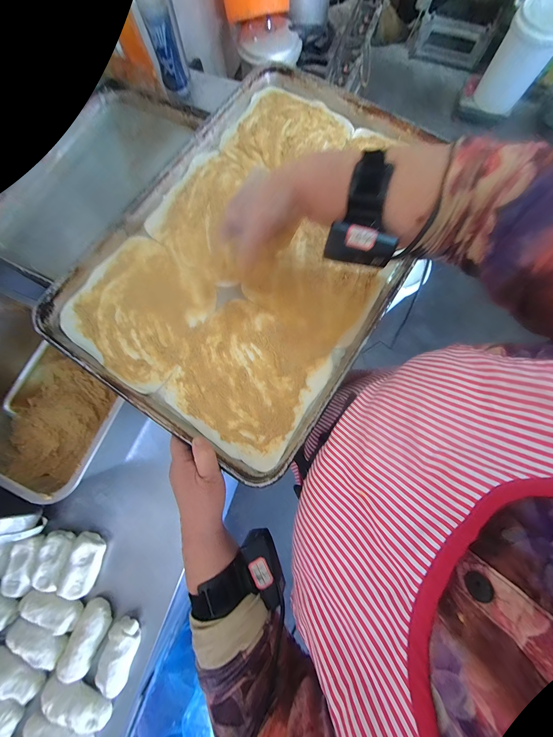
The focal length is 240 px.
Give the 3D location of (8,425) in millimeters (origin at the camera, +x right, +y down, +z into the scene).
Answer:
(-553, 118, 496)

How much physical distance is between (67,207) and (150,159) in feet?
0.600

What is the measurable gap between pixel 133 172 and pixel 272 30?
123.7cm

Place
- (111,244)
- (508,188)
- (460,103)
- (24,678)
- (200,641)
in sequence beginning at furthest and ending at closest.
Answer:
(460,103) → (24,678) → (111,244) → (200,641) → (508,188)

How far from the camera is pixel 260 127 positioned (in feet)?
1.378

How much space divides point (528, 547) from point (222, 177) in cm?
54.1

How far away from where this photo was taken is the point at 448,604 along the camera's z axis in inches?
5.40

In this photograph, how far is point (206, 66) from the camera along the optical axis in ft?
3.606

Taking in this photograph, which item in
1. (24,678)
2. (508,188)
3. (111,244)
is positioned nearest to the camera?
(508,188)

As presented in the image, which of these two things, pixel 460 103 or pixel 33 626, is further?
pixel 460 103

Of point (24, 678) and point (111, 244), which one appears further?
point (24, 678)

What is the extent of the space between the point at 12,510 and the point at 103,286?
0.456 m

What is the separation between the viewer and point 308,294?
35.3 cm

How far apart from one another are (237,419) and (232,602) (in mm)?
185

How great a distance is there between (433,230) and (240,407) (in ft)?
0.939

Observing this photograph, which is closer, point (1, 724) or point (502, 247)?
point (502, 247)

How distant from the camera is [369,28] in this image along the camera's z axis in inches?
59.36

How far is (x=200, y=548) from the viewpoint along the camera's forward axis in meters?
0.259

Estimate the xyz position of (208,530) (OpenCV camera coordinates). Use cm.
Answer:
(-7.5, 17.8, 26.4)

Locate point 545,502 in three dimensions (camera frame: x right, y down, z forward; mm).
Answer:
(137, 69, 123)

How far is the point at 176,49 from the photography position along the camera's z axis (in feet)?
2.087

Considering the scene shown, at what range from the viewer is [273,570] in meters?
0.266

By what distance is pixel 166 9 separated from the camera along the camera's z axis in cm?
58.2
